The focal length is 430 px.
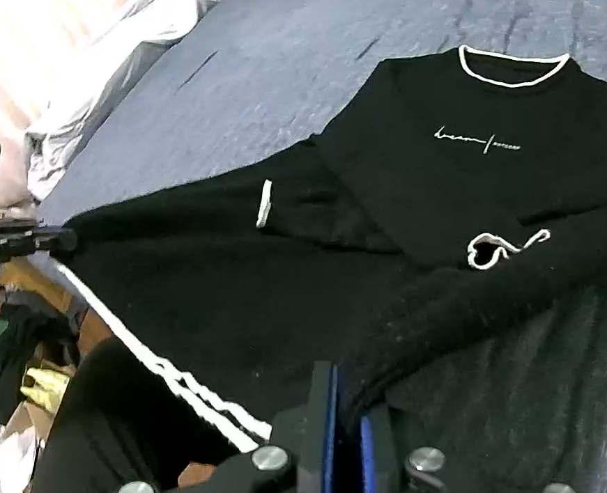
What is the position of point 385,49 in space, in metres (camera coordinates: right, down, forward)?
(0.134, -0.345, 0.689)

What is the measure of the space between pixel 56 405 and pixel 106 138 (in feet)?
2.410

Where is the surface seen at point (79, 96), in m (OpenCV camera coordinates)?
(-0.702, -0.469, 1.164)

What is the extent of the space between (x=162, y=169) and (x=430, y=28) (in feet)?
1.852

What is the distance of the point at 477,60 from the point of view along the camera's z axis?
1.753 feet

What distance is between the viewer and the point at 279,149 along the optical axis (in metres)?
0.665

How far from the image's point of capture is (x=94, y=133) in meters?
1.185

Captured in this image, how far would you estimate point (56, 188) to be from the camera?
108.6 cm

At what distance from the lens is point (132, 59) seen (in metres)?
1.215

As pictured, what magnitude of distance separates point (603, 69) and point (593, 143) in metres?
0.168

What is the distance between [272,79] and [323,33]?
157mm

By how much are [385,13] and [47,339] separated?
4.599ft

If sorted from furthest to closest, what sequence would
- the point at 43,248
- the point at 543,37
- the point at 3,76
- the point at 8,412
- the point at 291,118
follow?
the point at 3,76 → the point at 8,412 → the point at 291,118 → the point at 543,37 → the point at 43,248

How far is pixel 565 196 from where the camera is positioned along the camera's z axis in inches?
14.09

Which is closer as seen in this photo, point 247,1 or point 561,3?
point 561,3

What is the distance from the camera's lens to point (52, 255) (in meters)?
0.327

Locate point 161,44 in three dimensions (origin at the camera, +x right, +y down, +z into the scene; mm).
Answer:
(-483, -670, 1277)

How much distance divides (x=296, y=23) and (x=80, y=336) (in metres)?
1.292

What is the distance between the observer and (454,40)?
621 millimetres

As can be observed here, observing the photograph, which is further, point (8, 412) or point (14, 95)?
point (14, 95)

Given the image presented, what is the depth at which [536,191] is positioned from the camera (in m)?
0.379

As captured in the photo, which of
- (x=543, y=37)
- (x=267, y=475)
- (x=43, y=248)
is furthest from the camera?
(x=543, y=37)

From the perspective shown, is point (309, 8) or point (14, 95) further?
point (14, 95)
